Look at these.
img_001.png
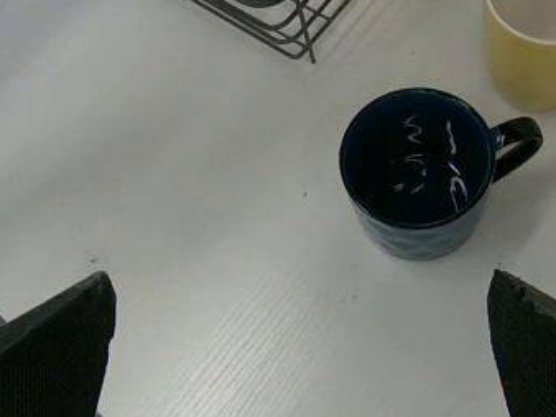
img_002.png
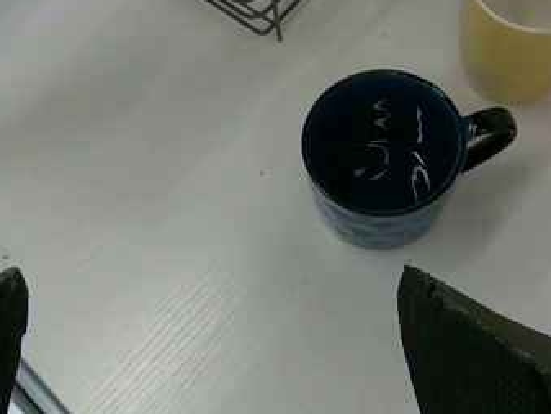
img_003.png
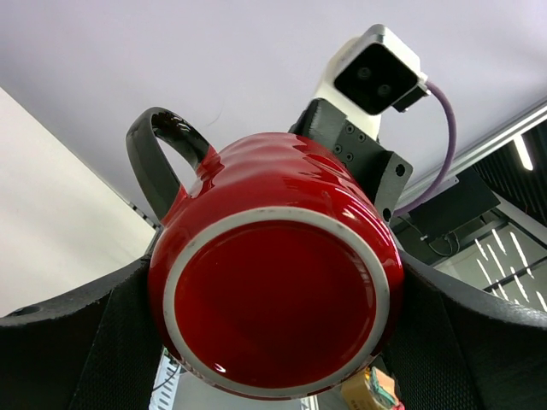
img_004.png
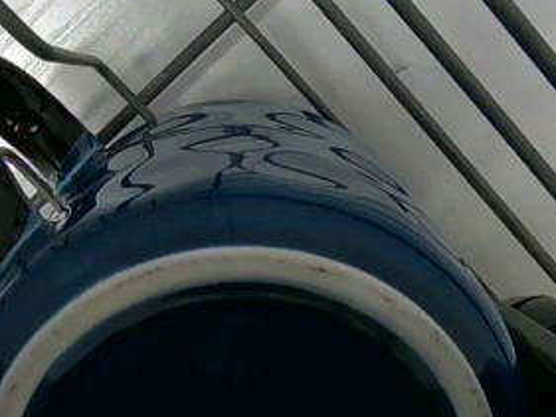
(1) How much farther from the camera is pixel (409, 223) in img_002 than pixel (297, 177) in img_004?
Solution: 271 mm
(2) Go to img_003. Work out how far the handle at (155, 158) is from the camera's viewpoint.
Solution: 117 mm
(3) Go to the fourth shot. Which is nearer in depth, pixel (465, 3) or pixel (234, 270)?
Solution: pixel (234, 270)
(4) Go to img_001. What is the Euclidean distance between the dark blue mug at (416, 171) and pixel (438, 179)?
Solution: 16 mm
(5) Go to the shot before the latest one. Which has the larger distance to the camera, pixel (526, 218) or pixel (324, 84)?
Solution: pixel (526, 218)
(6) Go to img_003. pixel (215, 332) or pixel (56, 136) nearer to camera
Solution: pixel (215, 332)
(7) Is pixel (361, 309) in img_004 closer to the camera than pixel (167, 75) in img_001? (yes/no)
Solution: yes
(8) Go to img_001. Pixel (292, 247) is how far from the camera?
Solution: 450 mm
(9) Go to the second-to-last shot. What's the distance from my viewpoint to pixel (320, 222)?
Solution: 93 mm
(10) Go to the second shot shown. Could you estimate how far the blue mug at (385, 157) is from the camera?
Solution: 435 mm
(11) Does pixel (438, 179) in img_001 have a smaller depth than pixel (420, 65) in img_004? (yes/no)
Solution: no
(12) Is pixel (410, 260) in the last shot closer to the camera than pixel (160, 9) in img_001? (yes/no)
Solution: yes
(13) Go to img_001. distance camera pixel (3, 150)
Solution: 535 mm
